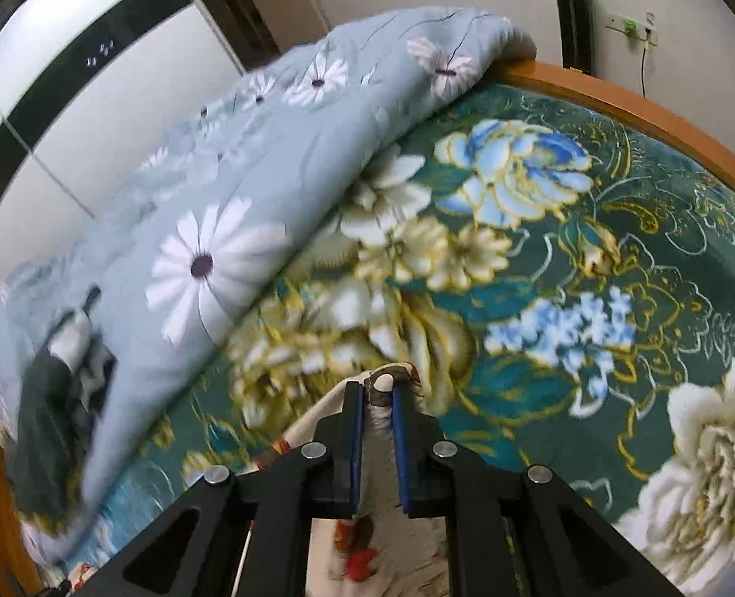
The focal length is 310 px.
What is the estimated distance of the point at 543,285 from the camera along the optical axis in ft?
0.782

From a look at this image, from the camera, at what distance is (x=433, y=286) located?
27.7 cm

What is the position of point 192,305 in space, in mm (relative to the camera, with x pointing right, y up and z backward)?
(-198, -6, -314)

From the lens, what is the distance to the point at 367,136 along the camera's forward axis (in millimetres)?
345

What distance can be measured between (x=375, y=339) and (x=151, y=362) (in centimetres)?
27.0

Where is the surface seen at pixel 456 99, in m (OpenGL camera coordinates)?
(0.145, 0.330, -0.423)

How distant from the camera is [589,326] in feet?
0.672

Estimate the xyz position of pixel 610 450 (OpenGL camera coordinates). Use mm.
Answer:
(176, -109, -154)

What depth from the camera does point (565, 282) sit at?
23.1 centimetres

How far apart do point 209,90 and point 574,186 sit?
1.639m

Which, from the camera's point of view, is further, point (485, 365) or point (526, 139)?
point (526, 139)

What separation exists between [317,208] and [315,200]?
1.0 centimetres

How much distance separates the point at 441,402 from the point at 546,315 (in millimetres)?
111

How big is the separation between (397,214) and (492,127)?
0.200 metres

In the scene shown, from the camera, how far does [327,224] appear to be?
1.202ft

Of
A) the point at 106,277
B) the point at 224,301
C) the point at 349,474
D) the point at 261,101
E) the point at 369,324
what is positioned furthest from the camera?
the point at 261,101

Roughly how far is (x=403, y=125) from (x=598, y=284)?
0.318 meters

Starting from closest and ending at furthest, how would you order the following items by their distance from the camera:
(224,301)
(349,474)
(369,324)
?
(349,474) → (369,324) → (224,301)

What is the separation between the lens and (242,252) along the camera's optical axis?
0.320m

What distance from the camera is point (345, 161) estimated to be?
1.121ft

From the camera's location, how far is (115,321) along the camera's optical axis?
1.235 feet

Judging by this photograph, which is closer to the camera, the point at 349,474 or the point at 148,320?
the point at 349,474

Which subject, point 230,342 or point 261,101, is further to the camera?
point 261,101
